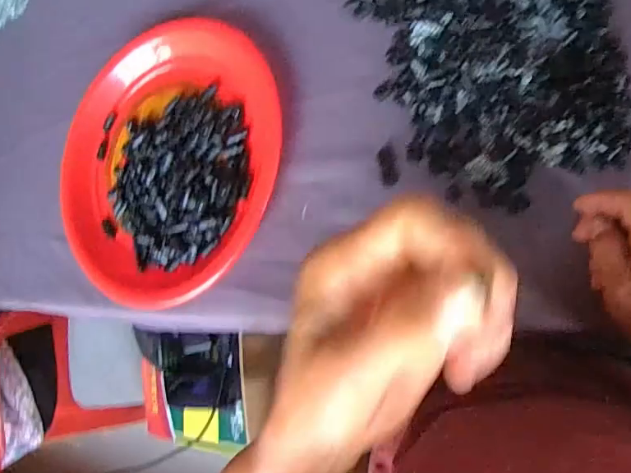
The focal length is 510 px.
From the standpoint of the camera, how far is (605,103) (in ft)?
1.093

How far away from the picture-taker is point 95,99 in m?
0.486

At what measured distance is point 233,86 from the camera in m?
0.447

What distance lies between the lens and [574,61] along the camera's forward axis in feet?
1.135

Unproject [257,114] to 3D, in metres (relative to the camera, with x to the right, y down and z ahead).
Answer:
(-0.054, -0.104, 0.431)

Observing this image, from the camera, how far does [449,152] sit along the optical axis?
1.253 ft

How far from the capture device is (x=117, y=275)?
470mm

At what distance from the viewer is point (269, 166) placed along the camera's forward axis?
408mm

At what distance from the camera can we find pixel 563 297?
35.2 centimetres

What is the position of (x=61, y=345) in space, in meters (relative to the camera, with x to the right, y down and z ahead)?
(-0.506, 0.184, 0.873)

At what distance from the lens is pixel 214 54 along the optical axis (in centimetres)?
45.5
